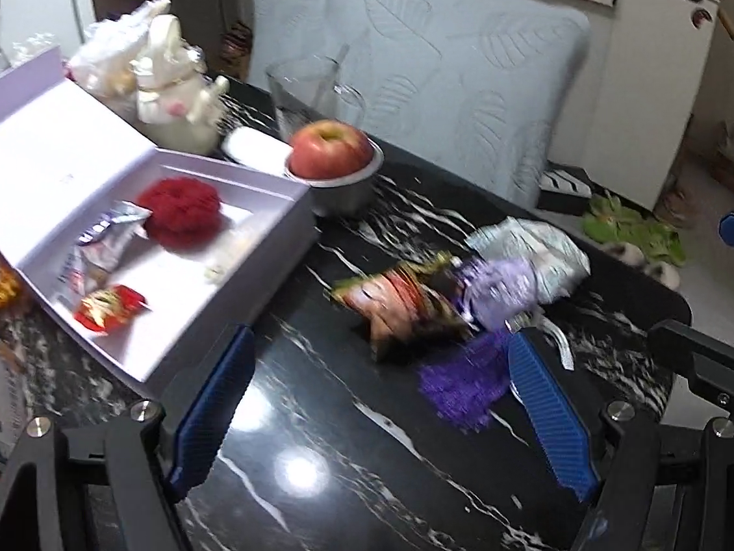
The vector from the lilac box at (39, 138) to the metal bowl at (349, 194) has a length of 390 millimetres.
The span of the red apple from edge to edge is 75 millimetres.
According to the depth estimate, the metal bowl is 370 millimetres from the camera.
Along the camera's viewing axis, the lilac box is 343 millimetres out.
